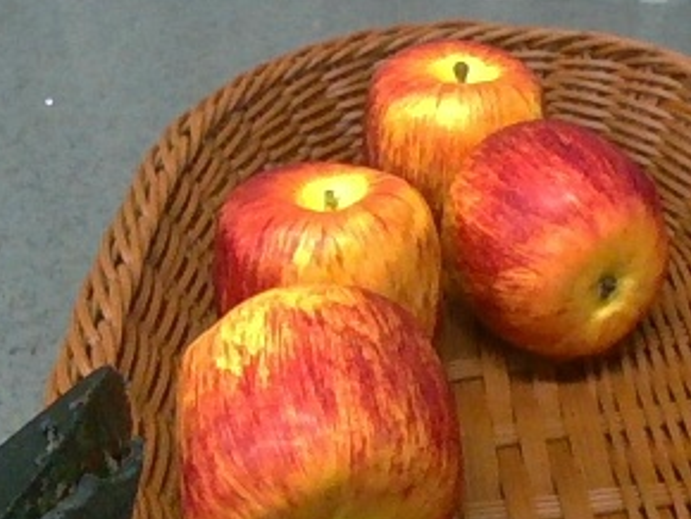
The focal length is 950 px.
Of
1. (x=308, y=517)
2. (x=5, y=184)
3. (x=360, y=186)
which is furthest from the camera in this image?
(x=5, y=184)

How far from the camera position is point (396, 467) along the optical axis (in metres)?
0.208

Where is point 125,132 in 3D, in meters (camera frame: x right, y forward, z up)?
(-0.108, 0.478, 0.064)

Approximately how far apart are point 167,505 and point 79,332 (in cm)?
5.0

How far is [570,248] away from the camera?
27.3 cm

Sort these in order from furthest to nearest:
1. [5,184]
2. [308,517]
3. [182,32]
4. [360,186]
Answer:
[182,32] → [5,184] → [360,186] → [308,517]

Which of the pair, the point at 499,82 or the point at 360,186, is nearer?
the point at 360,186

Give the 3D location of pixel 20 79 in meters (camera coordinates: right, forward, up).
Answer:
(-0.180, 0.538, 0.101)

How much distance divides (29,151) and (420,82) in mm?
223

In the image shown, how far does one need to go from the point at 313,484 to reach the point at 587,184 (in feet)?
0.419

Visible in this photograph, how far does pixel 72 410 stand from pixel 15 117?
1.436 feet

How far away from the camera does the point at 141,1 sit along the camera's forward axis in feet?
2.101

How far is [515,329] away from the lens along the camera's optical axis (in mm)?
291

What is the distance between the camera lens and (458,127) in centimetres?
31.7

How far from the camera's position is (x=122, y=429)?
98mm

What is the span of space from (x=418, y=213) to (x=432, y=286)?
22 mm

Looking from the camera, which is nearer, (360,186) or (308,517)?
(308,517)

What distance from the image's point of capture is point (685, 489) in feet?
0.874

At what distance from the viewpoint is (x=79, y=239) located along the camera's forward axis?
0.401m

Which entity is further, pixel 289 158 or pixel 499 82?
pixel 289 158

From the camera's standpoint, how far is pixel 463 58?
1.135ft

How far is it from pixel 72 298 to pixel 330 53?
0.462 ft

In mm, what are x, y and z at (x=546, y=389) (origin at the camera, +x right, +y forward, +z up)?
(65, 304, -41)
